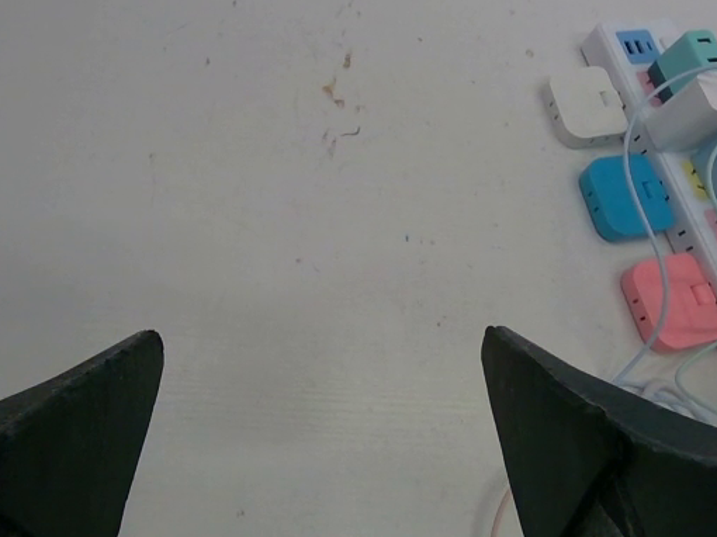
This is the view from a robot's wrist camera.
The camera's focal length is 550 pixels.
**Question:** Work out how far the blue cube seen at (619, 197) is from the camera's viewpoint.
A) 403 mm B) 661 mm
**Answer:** A) 403 mm

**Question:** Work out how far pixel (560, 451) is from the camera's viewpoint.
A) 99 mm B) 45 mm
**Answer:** A) 99 mm

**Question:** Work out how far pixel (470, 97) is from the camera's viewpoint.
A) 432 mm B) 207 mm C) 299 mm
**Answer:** A) 432 mm

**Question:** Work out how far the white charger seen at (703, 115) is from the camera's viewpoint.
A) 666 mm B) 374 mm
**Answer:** B) 374 mm

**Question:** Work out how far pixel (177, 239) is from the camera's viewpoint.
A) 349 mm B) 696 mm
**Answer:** A) 349 mm

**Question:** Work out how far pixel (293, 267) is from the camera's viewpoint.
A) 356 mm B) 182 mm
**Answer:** A) 356 mm

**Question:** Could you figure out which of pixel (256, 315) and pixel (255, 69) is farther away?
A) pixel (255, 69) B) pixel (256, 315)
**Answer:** A) pixel (255, 69)

